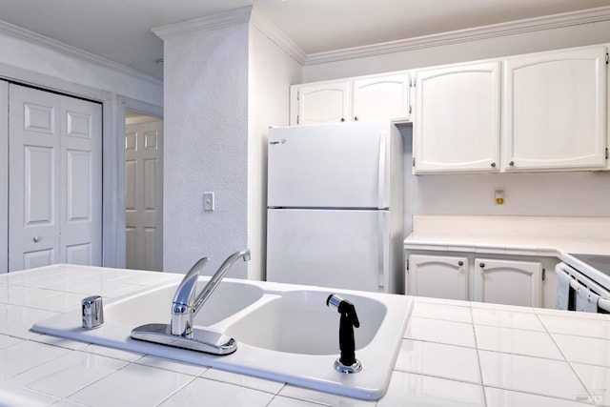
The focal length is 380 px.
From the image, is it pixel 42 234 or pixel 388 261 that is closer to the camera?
pixel 388 261

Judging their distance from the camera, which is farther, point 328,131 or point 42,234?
point 42,234

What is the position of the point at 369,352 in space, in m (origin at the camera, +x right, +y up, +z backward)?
(0.12, -0.27, -0.70)

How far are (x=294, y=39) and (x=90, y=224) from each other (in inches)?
90.7

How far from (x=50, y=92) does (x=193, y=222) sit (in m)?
1.61

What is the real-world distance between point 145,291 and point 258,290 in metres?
0.36

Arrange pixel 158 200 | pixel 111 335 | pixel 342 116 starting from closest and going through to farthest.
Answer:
pixel 111 335, pixel 342 116, pixel 158 200

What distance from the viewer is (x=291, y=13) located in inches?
95.7

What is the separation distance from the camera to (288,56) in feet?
9.73

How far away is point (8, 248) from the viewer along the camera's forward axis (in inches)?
105

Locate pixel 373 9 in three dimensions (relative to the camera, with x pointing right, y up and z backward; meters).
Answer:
(0.43, 1.22, -2.38)

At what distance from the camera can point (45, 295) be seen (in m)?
1.15

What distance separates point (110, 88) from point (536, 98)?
335 centimetres

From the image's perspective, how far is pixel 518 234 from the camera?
2.58 metres

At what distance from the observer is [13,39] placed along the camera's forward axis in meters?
2.69

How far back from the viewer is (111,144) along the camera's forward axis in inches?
132

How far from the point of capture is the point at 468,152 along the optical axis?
2.42 meters

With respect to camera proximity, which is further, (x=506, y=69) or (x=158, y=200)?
(x=158, y=200)

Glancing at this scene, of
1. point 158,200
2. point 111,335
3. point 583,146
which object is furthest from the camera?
point 158,200

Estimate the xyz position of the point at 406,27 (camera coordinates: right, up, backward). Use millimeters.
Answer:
(710, 1234, -2645)

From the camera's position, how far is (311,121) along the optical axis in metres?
2.87

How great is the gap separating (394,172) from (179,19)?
1.73 m

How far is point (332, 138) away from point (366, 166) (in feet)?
0.92
